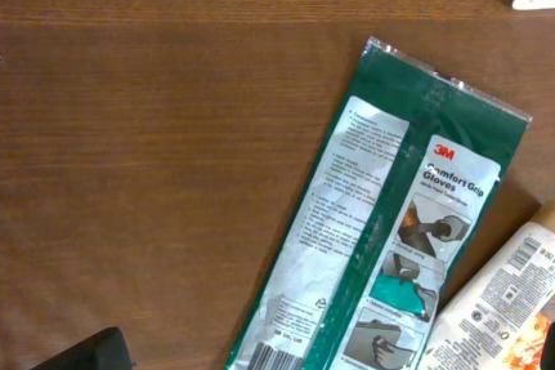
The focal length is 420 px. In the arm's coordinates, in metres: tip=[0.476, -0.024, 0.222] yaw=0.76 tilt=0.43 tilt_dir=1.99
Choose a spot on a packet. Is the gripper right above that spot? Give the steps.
Packet: pixel (421, 142)
Where the gripper would land: (292, 231)
Error right in the image ~ 0.097 m
Error up in the image ~ 0.068 m
Image right, in the arm's axes = (cos(yaw), sin(yaw)) = (cos(0.76), sin(0.76)) = (0.725, 0.689)
Image up, in the arm's axes = (-sin(yaw), cos(yaw)) = (-0.689, 0.725)
Move = error right * image right + error up * image up = 0.097 * (0.725, 0.689) + 0.068 * (-0.689, 0.725) = (0.023, 0.116) m
New position = tip + move = (0.476, -0.024) + (0.023, 0.116) = (0.499, 0.092) m
Distance to move = sqrt(0.023**2 + 0.116**2) = 0.118 m
Lined up (within 0.02 m)? 0.118 >= 0.02, so no
